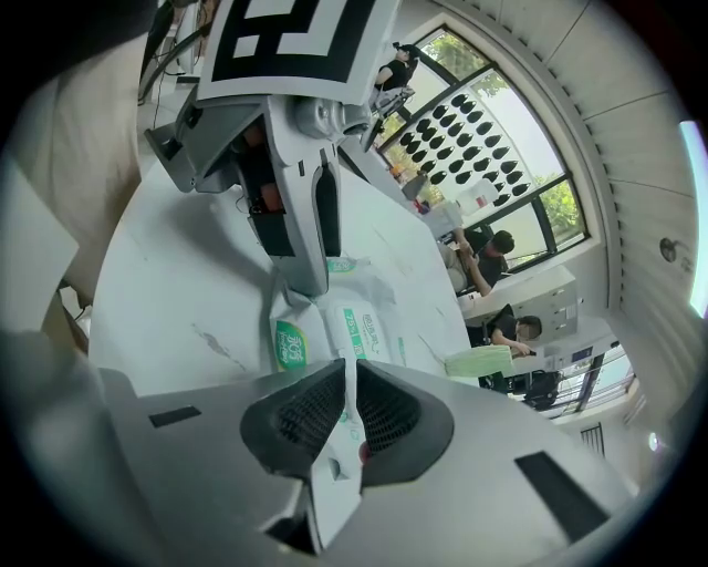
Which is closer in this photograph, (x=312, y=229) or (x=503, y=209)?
(x=312, y=229)

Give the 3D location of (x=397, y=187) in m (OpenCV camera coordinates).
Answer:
(0.564, -1.194, 1.993)

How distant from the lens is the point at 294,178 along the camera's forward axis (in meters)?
0.082

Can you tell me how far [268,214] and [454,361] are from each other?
37.3 centimetres

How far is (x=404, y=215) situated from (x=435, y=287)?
0.221 metres

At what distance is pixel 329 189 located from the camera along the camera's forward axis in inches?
5.34

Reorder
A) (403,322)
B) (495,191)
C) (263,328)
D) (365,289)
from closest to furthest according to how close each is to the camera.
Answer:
(263,328), (365,289), (403,322), (495,191)

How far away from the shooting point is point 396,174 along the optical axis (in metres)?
2.053

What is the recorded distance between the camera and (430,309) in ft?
1.112

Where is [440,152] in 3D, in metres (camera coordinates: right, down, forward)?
(1.159, -1.702, 1.775)

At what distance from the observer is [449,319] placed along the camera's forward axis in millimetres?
398

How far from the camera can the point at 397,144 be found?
1.985 m

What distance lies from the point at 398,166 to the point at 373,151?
41.9 cm

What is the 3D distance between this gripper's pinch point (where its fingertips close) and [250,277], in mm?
99

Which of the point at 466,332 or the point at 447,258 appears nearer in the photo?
the point at 466,332

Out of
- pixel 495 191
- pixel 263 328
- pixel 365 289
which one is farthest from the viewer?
pixel 495 191

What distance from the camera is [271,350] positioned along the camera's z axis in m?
0.117

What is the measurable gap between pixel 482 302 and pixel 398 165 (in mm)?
2242

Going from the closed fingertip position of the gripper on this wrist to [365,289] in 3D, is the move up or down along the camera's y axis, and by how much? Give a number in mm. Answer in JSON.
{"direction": "up", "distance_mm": 42}

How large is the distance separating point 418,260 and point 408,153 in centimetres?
243.9

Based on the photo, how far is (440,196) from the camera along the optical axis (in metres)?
2.081

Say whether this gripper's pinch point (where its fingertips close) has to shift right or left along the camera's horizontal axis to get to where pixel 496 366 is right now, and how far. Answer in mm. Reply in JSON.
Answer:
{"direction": "right", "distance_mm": 257}

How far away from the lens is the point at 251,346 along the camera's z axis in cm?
10.8

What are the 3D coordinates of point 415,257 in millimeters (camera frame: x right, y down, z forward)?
(145, -51, 384)

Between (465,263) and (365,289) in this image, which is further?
(465,263)

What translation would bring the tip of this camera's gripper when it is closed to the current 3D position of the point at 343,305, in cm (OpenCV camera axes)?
(-0.3, -2.9, 4.0)

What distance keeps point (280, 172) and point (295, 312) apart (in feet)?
0.306
